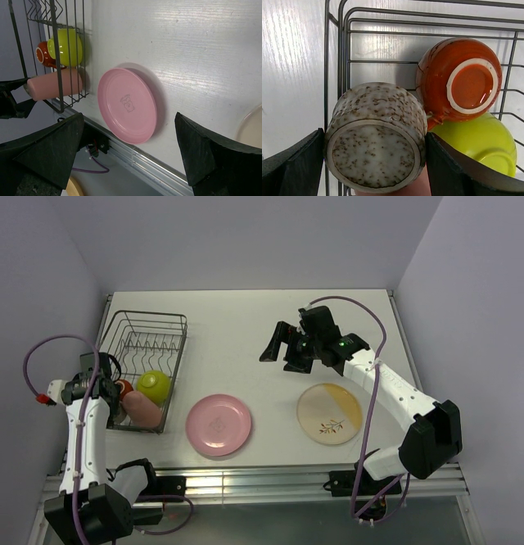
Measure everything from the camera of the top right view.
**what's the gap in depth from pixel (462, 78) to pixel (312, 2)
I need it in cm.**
3.1 cm

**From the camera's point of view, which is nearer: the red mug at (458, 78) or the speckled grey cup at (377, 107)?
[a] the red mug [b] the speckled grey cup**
[b]

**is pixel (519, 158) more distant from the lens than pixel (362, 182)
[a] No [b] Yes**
[b]

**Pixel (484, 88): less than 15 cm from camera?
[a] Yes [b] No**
[b]

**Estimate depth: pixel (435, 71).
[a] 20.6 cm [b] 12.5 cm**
[a]

